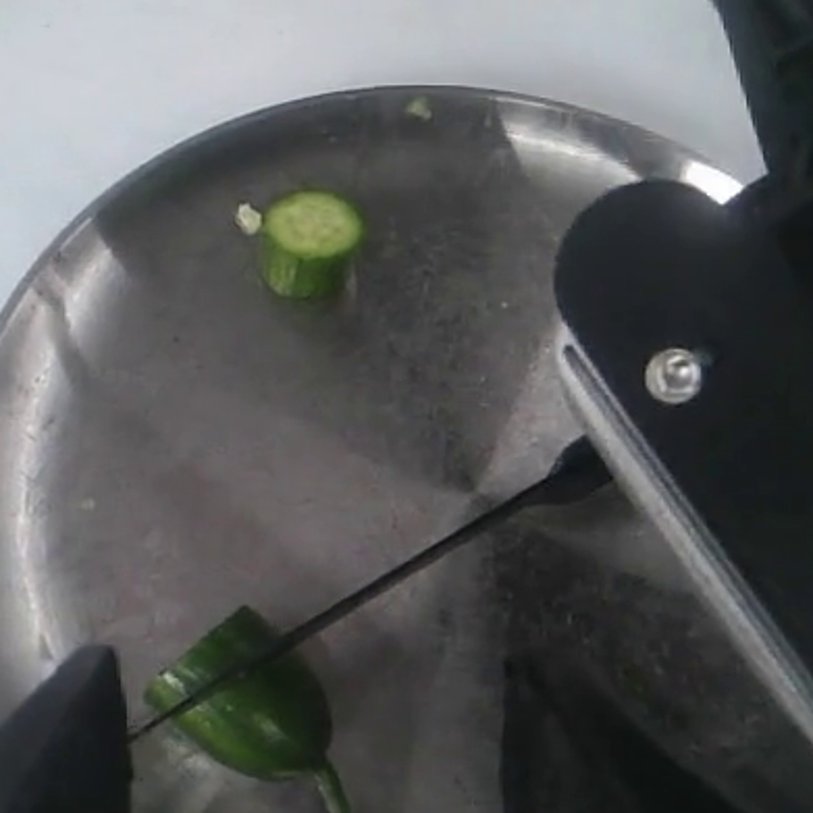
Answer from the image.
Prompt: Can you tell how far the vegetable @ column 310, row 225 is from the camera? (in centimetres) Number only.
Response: 28.6

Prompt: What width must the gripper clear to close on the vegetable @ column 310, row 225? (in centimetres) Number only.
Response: 2.6

